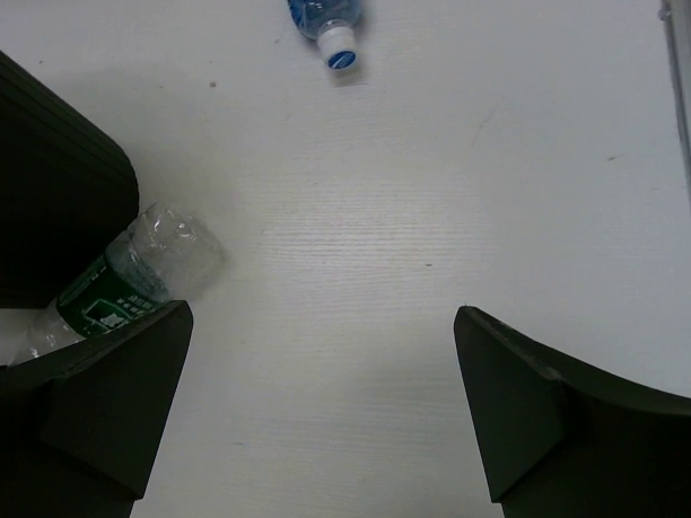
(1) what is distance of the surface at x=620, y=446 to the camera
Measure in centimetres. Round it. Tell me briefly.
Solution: 6 centimetres or so.
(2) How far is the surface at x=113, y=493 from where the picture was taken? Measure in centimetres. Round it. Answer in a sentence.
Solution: I'd say 10 centimetres.
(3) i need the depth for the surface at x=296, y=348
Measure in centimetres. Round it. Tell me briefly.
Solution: Looks like 36 centimetres.
